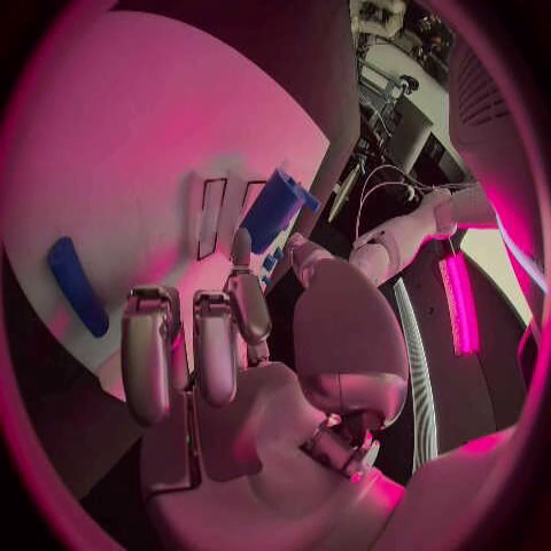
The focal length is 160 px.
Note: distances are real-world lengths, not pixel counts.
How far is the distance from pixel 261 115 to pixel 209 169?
0.056 meters

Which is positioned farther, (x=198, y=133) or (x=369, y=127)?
(x=369, y=127)

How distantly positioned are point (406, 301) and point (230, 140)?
299.6cm

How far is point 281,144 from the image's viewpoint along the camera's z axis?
14.3 centimetres

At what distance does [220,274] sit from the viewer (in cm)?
18.8

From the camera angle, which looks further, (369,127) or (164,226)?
(369,127)

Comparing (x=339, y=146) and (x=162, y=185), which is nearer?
(x=162, y=185)

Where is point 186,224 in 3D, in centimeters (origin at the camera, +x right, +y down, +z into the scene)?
(-6.4, -3.0, 10.2)

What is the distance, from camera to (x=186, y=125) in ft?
0.204

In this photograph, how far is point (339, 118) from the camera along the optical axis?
23.2cm

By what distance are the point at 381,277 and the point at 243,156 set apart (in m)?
0.335

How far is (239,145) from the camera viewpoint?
0.102 metres

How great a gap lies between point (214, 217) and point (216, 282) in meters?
0.096

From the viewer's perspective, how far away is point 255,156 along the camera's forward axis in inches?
4.89

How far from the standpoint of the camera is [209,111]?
0.068m

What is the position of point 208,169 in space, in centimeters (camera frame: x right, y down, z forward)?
(-4.5, -5.8, 9.2)

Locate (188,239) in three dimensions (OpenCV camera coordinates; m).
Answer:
(-0.067, -0.023, 0.112)

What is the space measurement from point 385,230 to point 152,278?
441mm

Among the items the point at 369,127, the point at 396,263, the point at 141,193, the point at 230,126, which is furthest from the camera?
the point at 369,127

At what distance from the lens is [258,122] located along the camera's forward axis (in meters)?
0.102

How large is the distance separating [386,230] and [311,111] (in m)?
0.295

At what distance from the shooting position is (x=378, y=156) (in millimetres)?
540

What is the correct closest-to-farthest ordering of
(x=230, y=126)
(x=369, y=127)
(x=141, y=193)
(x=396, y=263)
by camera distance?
(x=141, y=193), (x=230, y=126), (x=396, y=263), (x=369, y=127)
